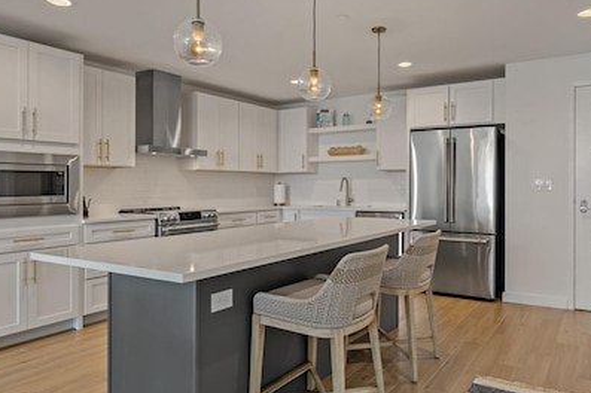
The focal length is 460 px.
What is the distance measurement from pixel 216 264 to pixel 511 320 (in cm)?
313

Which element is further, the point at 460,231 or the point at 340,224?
the point at 460,231

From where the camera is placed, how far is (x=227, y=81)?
547cm

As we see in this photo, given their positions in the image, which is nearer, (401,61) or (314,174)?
(401,61)

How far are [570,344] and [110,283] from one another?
10.4ft

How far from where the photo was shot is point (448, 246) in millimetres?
4738

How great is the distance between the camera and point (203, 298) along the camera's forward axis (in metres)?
2.01

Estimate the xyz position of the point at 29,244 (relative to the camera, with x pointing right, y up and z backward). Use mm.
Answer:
(-2014, -365, -3720)

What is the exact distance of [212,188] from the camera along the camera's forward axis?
6.13 metres

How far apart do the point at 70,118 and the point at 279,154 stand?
3100mm

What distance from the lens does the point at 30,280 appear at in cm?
372

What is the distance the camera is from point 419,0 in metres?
2.94

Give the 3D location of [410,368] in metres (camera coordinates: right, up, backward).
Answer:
(0.75, -1.12, -2.94)

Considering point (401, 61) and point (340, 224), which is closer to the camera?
point (340, 224)

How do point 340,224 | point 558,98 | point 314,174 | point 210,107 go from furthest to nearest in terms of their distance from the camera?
point 314,174 → point 210,107 → point 558,98 → point 340,224

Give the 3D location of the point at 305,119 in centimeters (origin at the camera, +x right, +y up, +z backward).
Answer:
(16, 106, -632)

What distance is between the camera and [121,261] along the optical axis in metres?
1.87

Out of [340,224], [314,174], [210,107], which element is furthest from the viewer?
[314,174]

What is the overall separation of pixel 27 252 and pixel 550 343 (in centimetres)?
403

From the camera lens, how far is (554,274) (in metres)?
4.23

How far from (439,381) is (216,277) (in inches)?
62.2

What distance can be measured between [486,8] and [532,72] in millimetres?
1631

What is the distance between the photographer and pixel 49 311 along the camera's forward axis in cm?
385
